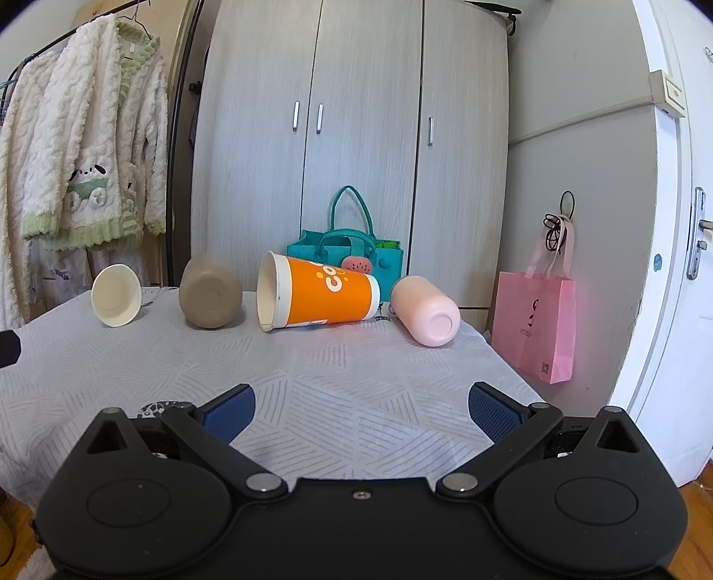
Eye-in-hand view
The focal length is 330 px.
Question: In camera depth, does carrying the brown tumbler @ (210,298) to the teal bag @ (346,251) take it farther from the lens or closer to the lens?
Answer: farther

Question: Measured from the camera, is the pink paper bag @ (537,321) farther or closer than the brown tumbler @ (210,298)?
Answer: farther

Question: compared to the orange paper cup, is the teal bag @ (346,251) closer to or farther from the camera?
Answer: farther

